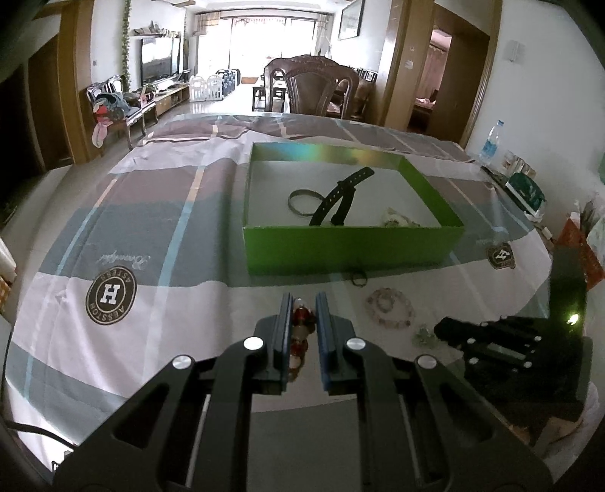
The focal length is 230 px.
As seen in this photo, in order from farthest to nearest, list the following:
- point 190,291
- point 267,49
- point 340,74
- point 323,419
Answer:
point 267,49, point 340,74, point 190,291, point 323,419

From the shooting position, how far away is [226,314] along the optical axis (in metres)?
0.215

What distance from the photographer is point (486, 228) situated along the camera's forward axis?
1.309 feet

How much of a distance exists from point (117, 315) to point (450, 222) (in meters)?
0.440

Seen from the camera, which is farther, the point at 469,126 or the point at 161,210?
the point at 469,126

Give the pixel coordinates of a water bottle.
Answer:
(492, 142)

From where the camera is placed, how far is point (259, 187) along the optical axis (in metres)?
0.366

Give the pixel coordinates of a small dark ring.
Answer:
(358, 279)

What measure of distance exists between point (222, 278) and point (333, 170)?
0.856ft

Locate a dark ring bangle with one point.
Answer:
[303,201]

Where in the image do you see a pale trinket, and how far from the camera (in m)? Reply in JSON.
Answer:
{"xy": [397, 220], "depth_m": 0.294}

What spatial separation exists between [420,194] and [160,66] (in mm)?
5062

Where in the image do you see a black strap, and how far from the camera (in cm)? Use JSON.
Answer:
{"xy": [345, 205], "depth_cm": 29.7}

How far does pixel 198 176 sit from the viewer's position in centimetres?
38.7

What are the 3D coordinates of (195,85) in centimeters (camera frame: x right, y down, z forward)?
(-216.0, -310.0, 355.6)

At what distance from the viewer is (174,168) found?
0.404 m

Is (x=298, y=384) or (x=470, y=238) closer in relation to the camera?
(x=298, y=384)

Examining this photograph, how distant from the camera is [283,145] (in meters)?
0.352

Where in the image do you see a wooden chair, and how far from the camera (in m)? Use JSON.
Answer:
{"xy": [318, 87], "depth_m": 0.928}

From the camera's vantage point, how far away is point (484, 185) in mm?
579

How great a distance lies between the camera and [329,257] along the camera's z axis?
24.7cm

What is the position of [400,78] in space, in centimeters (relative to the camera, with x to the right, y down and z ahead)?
(95.9, -158.1, 173.4)

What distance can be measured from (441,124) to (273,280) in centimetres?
358.9
